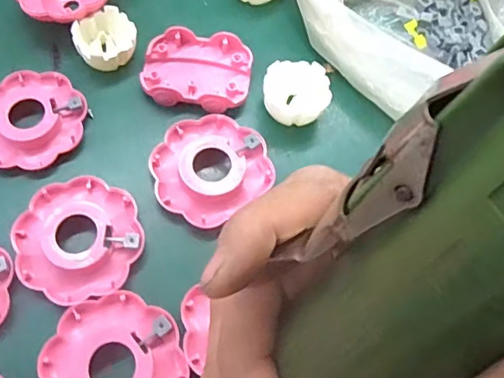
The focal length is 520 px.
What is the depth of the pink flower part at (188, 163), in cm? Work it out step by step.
Edge pixels: (149, 171), (276, 171)
Physical span ≈ 9.2 cm
Span in the image = 276 - 149 = 127 px
Depth = focal length × physical span / span in the image = 520 × 9.2 / 127 = 37.7 cm
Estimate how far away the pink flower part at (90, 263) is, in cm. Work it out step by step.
Edge pixels: (10, 241), (144, 241)
Physical span ≈ 9.0 cm
Span in the image = 144 - 10 = 134 px
Depth = focal length × physical span / span in the image = 520 × 9.0 / 134 = 34.9 cm
